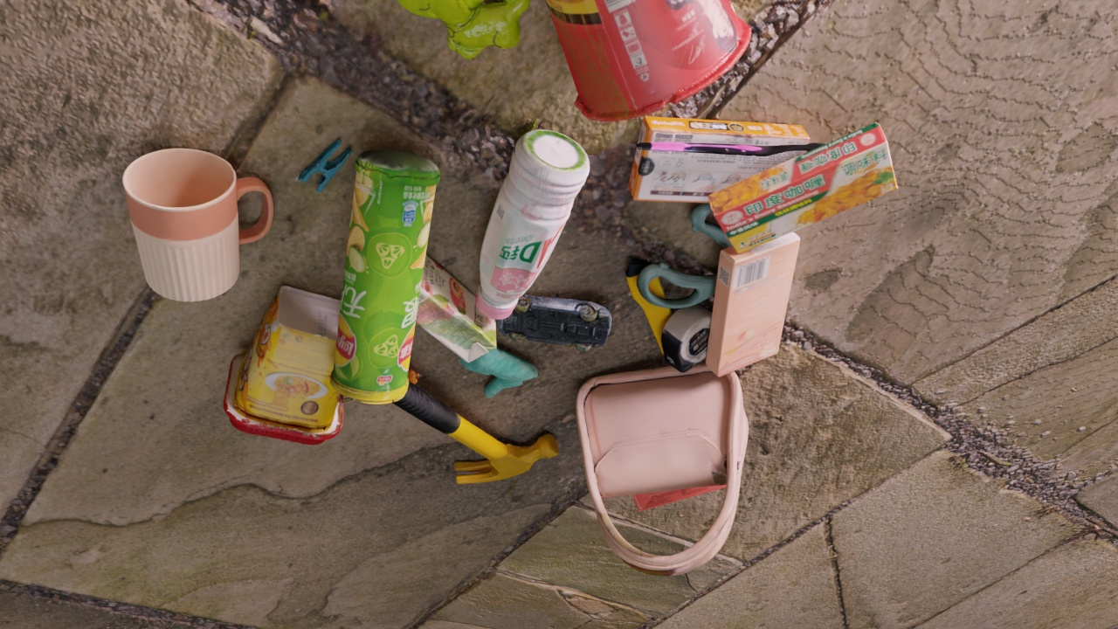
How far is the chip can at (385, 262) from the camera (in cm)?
70.7
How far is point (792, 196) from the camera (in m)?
0.716
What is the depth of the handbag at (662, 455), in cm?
87.8
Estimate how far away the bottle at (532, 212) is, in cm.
74.4
